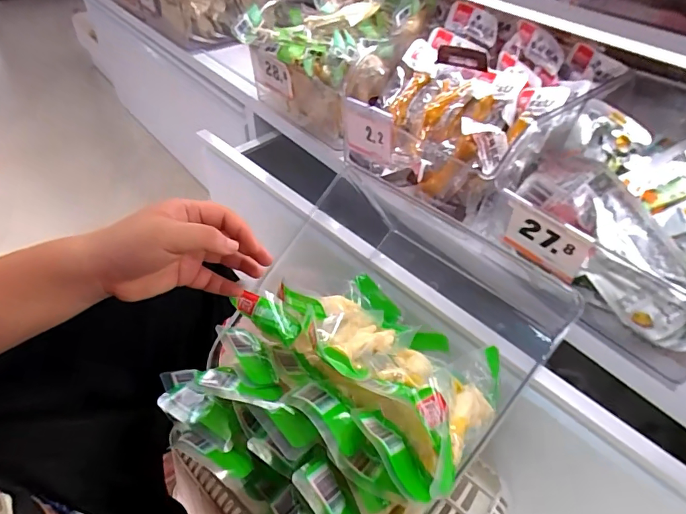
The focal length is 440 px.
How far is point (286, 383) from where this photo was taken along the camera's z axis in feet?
1.23

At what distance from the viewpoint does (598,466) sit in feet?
1.46

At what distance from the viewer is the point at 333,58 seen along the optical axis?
0.60 m

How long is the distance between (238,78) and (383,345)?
0.65 meters

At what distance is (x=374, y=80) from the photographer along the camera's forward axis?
2.082ft

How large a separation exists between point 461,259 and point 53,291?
0.41m

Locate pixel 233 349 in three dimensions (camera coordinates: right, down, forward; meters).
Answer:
(-0.103, 0.087, 0.412)

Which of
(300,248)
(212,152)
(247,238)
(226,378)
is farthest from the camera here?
(212,152)

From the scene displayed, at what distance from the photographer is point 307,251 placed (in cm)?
60.6

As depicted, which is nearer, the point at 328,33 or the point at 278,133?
the point at 328,33

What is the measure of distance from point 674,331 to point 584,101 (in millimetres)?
252

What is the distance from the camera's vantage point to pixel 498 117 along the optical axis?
50.3 centimetres

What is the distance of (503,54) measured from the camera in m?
0.56

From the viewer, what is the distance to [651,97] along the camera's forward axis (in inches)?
29.25

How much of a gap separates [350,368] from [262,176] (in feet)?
1.34

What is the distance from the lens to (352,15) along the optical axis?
628mm

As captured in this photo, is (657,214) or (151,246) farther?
(657,214)

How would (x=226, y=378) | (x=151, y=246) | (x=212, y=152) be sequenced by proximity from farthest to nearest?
(x=212, y=152), (x=226, y=378), (x=151, y=246)

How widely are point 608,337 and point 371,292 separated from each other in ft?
0.83

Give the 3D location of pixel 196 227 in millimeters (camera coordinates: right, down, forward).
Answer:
(-106, -21, 316)

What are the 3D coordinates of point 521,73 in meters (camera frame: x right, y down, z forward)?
(0.205, -0.211, 0.503)

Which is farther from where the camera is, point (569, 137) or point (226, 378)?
point (569, 137)

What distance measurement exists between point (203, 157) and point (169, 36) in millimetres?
413
